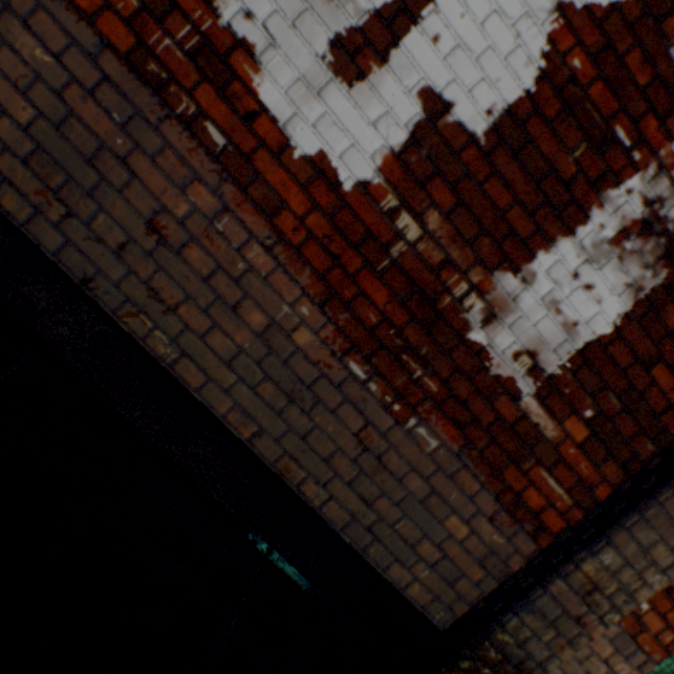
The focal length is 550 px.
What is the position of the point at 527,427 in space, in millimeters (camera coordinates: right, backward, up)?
(889, -2581, -426)

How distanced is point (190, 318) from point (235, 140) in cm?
74

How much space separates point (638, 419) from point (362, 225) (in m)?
1.61

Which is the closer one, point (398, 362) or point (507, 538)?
point (398, 362)

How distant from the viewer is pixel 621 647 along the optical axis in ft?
9.17

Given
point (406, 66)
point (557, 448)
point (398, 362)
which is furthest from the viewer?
point (557, 448)

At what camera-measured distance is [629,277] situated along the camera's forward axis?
2.47 metres

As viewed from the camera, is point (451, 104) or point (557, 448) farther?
point (557, 448)

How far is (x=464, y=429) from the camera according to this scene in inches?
100

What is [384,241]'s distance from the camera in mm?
2324

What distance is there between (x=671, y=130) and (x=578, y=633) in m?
2.32

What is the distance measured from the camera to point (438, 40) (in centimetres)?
218

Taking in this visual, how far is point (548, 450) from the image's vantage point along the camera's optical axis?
2.62m

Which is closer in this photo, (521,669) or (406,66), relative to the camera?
(406,66)

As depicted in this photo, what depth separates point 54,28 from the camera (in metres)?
2.03

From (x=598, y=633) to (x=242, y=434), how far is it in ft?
6.47

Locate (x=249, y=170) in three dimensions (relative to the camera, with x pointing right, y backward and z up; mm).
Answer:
(-348, -2209, 659)

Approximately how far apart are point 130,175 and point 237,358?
0.84m

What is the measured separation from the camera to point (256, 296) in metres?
2.32

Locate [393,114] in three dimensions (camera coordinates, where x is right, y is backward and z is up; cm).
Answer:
(22, -222, 88)

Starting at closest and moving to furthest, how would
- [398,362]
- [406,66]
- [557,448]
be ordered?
[406,66]
[398,362]
[557,448]

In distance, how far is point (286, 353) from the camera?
2.39 meters

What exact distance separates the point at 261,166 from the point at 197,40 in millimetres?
499
